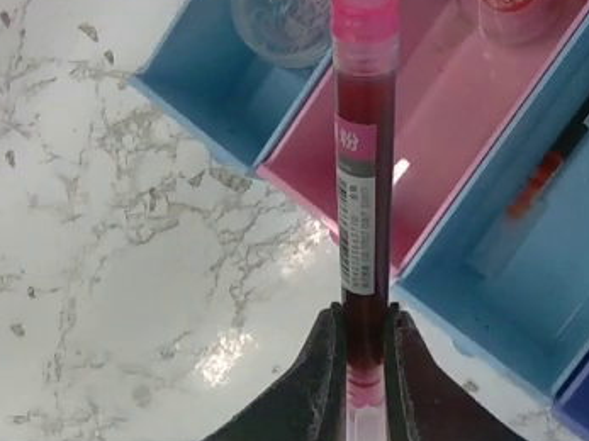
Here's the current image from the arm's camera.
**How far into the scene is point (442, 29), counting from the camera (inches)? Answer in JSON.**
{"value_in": 12.8}

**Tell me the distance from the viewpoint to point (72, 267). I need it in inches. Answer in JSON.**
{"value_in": 16.1}

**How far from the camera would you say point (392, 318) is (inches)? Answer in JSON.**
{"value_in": 5.3}

